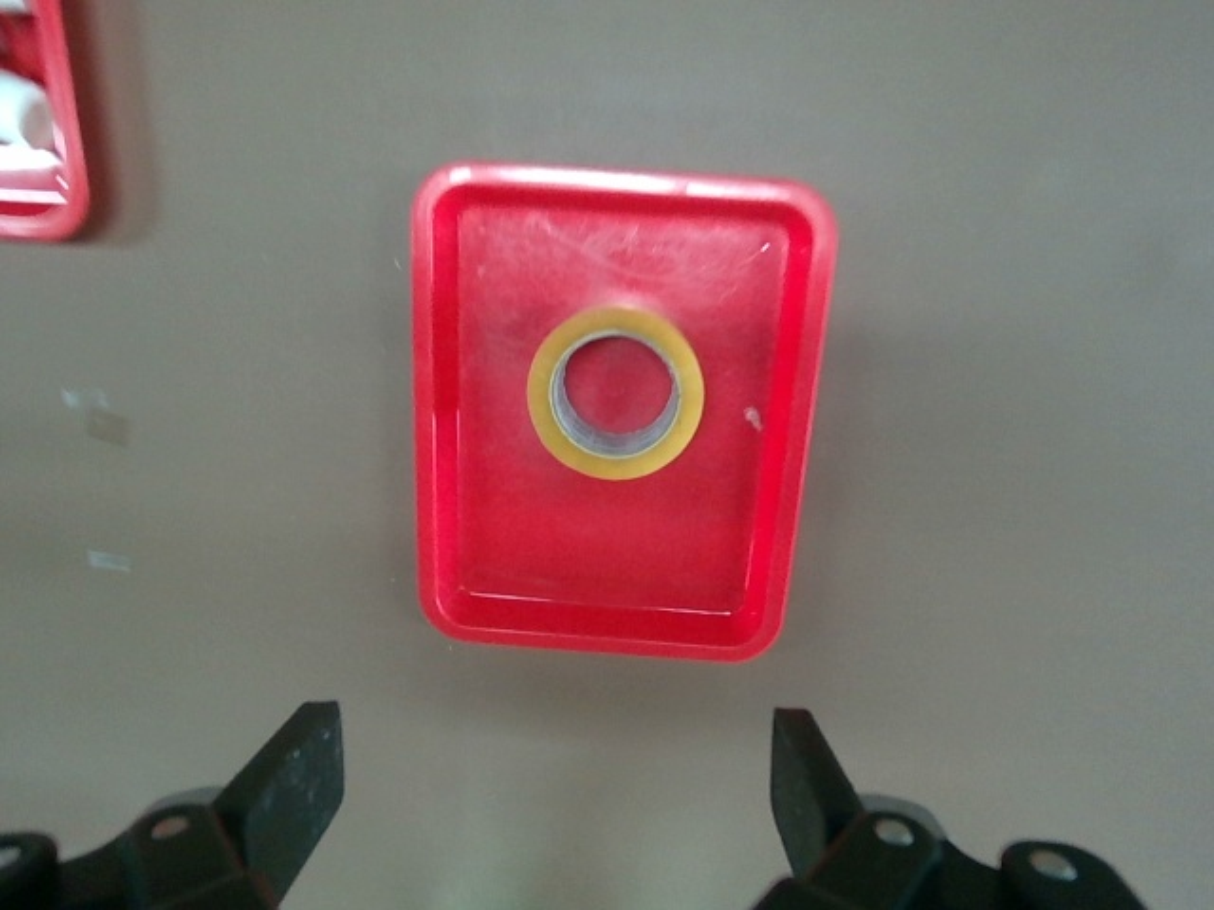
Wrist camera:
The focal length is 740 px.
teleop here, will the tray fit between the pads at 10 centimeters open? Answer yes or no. No.
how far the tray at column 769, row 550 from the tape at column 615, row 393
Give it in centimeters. 15.6
